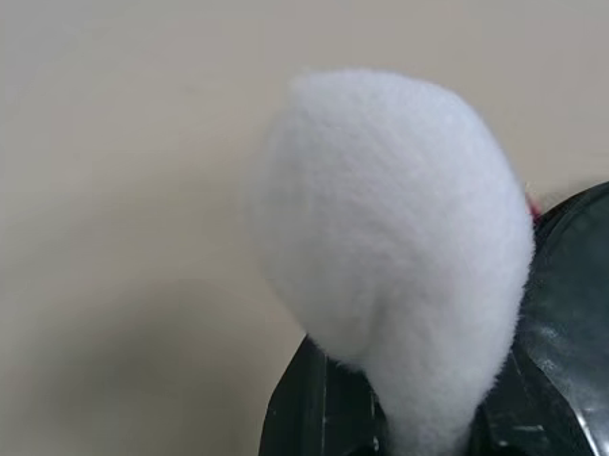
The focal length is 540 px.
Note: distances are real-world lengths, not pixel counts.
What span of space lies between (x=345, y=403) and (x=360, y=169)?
2.7 centimetres

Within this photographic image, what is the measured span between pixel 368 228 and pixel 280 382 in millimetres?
23

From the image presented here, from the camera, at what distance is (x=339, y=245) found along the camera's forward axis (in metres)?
0.060

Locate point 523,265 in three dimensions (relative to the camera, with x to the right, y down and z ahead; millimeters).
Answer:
(26, 4, 61)

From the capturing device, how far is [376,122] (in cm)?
6.0

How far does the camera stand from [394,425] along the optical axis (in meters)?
0.061

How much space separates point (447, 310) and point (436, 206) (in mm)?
12

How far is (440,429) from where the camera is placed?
0.060 metres

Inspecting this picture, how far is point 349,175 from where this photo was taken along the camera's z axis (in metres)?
0.059

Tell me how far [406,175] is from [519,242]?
0.053 feet

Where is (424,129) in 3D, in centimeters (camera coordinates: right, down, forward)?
(1.4, -1.1, 6.0)

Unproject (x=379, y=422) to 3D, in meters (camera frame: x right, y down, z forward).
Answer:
(0.009, 0.022, 0.059)

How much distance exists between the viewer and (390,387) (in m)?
0.061

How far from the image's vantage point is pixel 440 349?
58mm

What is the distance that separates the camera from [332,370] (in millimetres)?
65

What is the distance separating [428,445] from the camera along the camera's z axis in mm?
60
